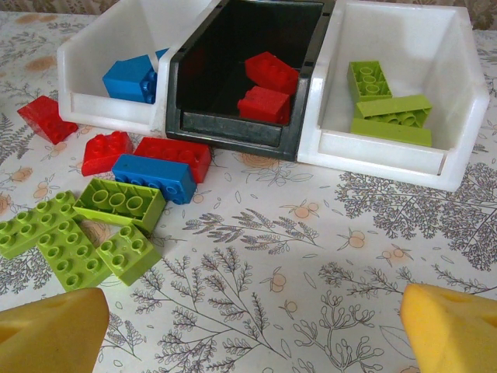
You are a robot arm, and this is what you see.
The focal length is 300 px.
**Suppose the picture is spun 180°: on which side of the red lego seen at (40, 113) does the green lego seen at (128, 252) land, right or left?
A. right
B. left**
B

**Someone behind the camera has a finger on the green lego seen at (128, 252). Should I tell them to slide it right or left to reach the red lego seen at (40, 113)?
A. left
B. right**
A

